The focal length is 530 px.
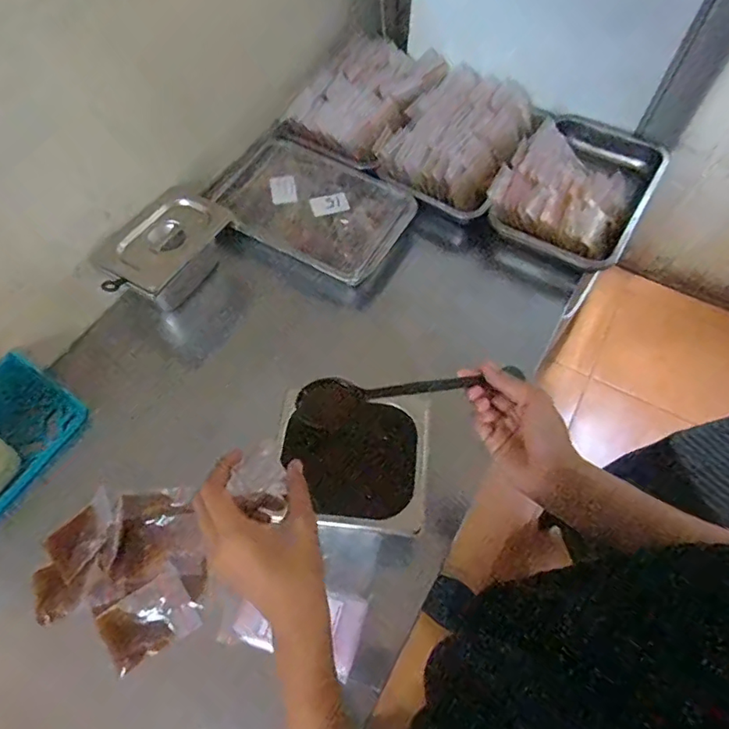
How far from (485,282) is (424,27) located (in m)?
0.583

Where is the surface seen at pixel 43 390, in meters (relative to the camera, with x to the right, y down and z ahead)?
(-0.421, 0.034, 0.691)

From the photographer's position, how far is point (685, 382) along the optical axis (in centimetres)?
169.3

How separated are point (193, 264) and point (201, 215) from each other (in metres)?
0.074

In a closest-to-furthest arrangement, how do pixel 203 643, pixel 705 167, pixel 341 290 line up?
pixel 203 643
pixel 341 290
pixel 705 167

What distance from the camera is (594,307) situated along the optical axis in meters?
1.701

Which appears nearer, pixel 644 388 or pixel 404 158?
pixel 404 158

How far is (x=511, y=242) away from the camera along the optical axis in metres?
0.880

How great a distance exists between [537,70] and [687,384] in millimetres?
1130

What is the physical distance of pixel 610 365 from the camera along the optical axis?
167.2 cm

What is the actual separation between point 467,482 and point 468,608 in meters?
0.200

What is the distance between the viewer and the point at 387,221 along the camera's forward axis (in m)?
0.859

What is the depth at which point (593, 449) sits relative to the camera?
57.86 inches

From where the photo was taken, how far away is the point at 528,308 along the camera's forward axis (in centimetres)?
93.4

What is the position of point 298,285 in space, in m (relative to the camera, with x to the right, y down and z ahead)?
(-0.107, -0.128, 0.851)

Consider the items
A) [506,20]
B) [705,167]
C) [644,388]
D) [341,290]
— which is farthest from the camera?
[644,388]

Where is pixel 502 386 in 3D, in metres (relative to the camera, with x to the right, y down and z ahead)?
(0.125, 0.020, 0.480)

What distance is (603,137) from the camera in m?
0.921

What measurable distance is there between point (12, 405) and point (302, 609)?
507mm

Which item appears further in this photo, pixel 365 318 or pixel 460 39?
pixel 460 39

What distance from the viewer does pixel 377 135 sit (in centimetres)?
89.9

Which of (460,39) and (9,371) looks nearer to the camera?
(9,371)

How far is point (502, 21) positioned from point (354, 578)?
103.2cm
